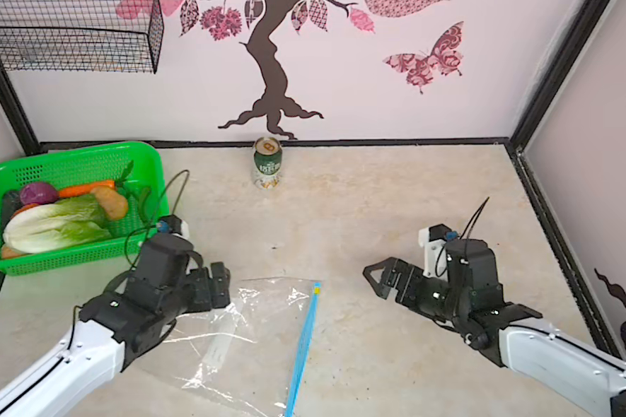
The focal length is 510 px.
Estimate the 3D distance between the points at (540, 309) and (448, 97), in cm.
50.0
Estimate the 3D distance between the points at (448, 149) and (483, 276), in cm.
59.0
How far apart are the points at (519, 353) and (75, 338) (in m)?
0.513
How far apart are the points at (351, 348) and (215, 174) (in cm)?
49.7
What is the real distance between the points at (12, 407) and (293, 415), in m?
0.507
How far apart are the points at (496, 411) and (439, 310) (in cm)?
24.1
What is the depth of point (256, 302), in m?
0.935
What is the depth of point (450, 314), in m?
0.748
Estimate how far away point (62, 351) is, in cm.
53.0
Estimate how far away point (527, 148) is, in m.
1.260
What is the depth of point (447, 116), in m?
1.238
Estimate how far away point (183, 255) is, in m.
0.655
